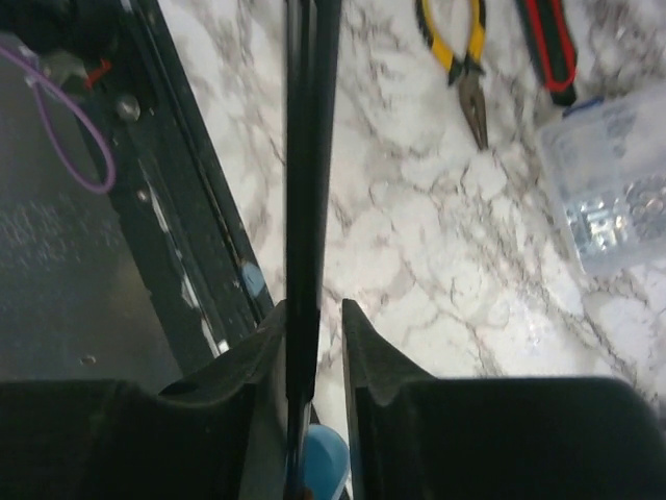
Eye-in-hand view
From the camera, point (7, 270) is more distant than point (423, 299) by 130 mm.
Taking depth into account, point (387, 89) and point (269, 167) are 148 mm apart.
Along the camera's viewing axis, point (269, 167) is 445 mm out.
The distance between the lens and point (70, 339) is 548 mm.
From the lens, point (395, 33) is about 391 mm away.
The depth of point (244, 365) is 85 mm.
